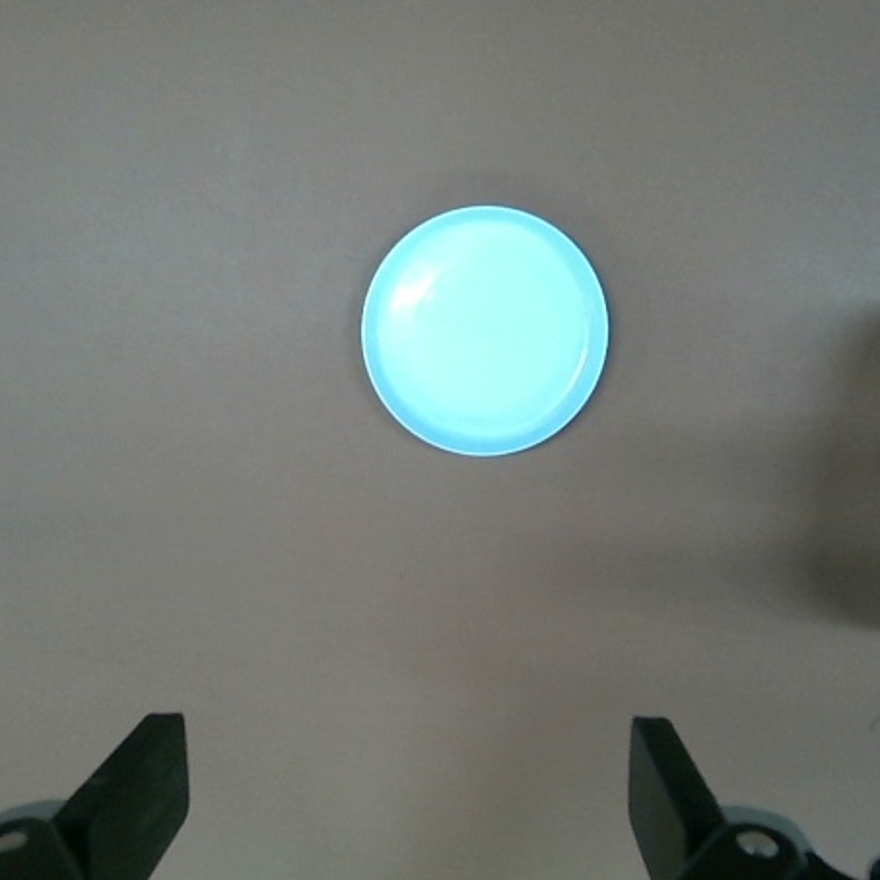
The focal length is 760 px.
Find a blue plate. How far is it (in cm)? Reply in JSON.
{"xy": [482, 331], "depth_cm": 57.8}
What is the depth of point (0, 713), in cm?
66.5
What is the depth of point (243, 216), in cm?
58.1
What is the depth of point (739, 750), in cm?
62.9
